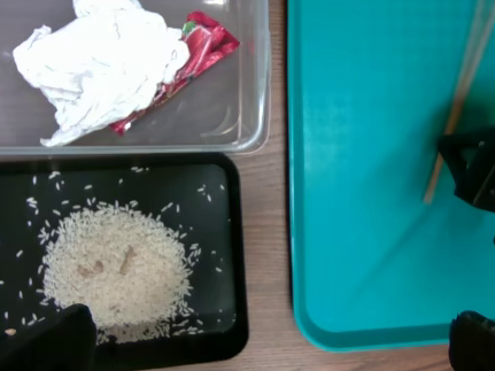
the rice at (131,286) approach depth from fingertips	0.21 m
the teal tray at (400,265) offset from gripper (L/R)	Right 0.13 m
hand lateral shift for the rice at (131,286)	Left 0.14 m
